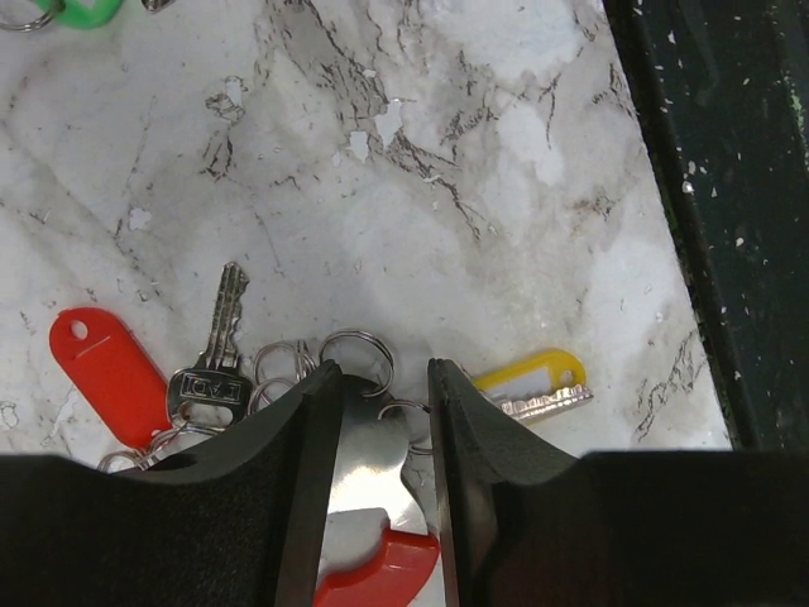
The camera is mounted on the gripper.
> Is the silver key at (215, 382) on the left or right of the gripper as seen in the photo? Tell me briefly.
Left, judging by the image.
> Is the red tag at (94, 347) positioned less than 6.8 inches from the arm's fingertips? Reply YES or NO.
YES
